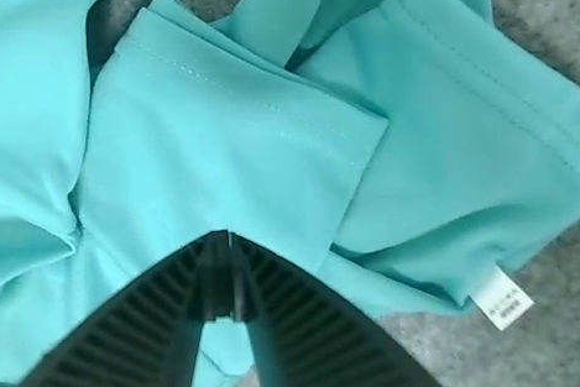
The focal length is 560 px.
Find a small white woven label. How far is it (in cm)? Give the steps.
Position in the image: (502, 299)
Opposite edges: (485, 314), (515, 284)
Apparent size = sqrt((515 - 485)^2 + (314 - 284)^2) = 42 px
Actual size ≈ 1.3 cm
Distance = focal length * actual size / apparent size = 560 * 1.3 / 42 = 17.3 cm
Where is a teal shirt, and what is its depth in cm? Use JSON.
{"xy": [354, 123], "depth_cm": 16.4}
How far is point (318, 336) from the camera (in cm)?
9.6
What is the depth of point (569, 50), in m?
0.169
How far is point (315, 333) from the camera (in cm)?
9.7
